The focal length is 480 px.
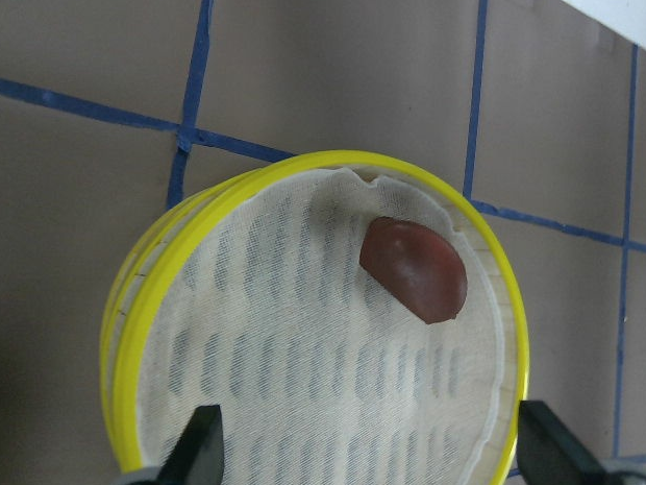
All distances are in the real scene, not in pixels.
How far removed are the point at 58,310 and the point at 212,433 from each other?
0.624 ft

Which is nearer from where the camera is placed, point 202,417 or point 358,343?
point 202,417

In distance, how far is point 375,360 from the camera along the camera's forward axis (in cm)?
27.6

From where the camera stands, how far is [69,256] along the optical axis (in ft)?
0.926

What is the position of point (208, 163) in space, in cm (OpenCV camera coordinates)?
(-7.5, -5.2, 32.0)

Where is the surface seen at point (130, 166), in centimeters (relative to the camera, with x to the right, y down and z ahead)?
(-11.8, -4.7, 29.8)

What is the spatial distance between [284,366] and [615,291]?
0.423 meters

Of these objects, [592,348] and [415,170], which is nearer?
[415,170]

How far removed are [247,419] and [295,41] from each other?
25.8 centimetres

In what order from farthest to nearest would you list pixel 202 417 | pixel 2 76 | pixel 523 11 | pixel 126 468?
pixel 523 11 > pixel 2 76 > pixel 126 468 > pixel 202 417

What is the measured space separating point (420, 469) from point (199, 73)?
0.283m

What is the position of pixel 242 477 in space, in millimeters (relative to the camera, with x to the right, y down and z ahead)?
(-40, 115, 238)

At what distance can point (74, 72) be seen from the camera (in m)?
0.285

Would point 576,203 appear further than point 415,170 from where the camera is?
Yes

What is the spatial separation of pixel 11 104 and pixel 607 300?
548 mm

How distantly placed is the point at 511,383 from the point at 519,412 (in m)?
0.153

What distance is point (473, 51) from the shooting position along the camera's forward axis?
42.9 cm

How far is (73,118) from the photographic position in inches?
11.19

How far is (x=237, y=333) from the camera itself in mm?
239

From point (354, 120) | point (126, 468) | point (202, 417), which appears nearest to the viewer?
point (202, 417)

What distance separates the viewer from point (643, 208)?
0.540 m

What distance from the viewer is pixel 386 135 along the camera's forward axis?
1.259ft

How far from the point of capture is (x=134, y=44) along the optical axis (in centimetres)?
30.0
